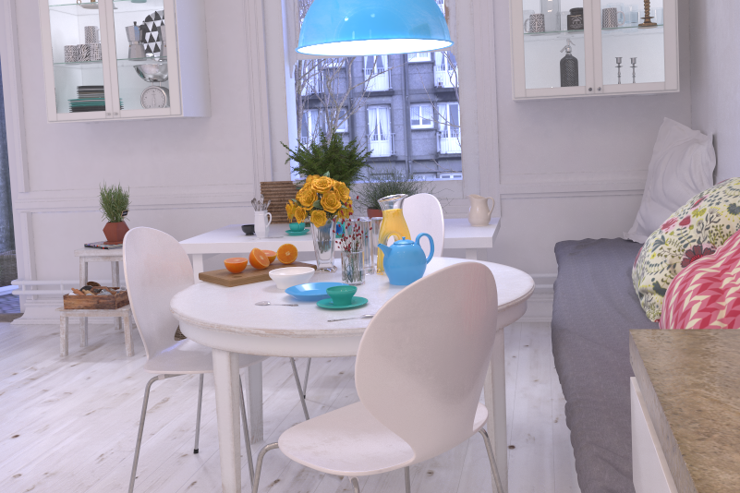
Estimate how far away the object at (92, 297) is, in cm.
434.2
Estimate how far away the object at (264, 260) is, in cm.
288.8
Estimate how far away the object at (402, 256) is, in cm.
261.9
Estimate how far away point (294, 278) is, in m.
2.608
